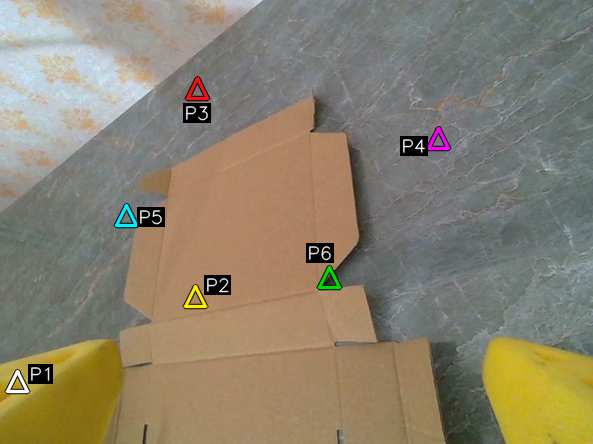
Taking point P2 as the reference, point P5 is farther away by 0.118 m.
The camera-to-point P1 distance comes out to 0.071 m.
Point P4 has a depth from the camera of 0.249 m.
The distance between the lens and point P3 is 0.455 m.
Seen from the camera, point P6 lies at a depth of 0.264 m.
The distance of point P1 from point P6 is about 0.208 m.
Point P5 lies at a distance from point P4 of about 0.380 m.
